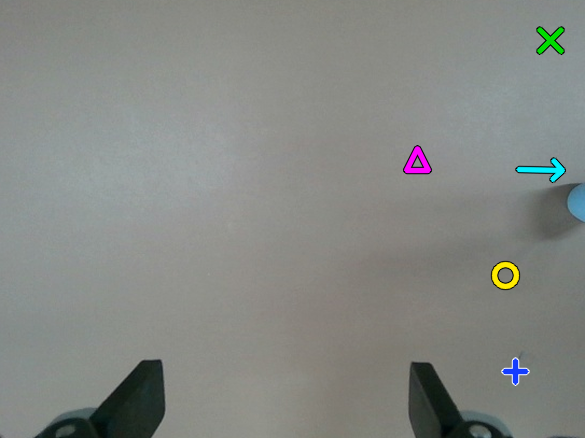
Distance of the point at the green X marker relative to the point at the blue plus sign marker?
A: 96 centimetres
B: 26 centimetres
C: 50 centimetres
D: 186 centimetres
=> C: 50 centimetres
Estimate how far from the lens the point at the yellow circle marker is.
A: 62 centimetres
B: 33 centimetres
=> A: 62 centimetres
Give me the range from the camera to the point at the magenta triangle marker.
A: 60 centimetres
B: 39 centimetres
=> A: 60 centimetres
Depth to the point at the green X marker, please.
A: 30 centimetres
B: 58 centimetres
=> B: 58 centimetres
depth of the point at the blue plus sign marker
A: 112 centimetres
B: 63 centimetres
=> B: 63 centimetres
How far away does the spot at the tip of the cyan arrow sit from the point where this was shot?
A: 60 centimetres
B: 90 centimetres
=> A: 60 centimetres
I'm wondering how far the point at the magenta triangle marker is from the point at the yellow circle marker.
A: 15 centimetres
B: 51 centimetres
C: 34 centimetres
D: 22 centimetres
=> D: 22 centimetres
